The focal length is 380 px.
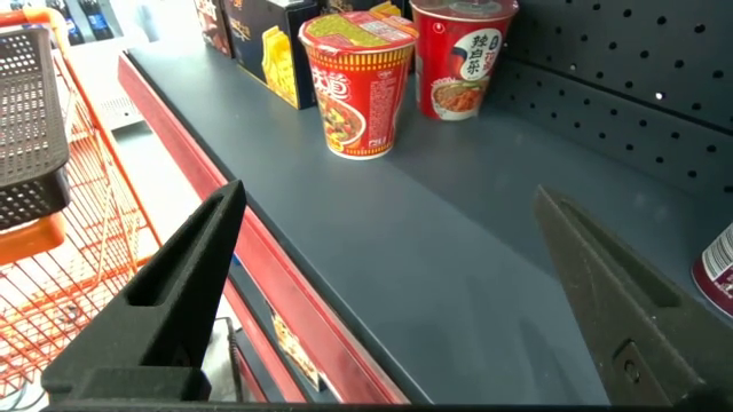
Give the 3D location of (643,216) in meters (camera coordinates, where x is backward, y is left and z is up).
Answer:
(-0.304, -0.229, -0.009)

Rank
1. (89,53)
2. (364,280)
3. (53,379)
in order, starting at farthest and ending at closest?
(89,53)
(364,280)
(53,379)

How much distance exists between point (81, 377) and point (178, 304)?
0.019 m

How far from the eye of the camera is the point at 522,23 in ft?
1.257

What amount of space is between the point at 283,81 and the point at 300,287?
272mm

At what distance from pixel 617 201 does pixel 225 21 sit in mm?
523

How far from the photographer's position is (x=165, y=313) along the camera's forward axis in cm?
7.2

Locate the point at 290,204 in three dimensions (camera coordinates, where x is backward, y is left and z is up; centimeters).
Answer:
(-32.8, 6.6, 0.1)

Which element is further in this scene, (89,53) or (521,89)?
(89,53)

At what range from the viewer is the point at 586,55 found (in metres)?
0.350

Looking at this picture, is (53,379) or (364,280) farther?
(364,280)

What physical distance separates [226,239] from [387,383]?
0.162 metres

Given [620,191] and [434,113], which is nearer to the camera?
[620,191]

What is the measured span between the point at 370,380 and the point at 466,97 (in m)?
0.303

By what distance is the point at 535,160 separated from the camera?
35.8 centimetres

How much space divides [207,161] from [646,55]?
1.367ft

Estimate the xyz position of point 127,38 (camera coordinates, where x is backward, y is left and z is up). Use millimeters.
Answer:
(-1624, 1046, 738)

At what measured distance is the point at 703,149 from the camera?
31.3 centimetres

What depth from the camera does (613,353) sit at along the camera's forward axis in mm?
82

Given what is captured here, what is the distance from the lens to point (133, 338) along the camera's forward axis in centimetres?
6.7

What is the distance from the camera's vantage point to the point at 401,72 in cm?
32.6

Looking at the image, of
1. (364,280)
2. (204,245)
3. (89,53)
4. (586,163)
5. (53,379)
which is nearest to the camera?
(53,379)

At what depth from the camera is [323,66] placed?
1.052ft
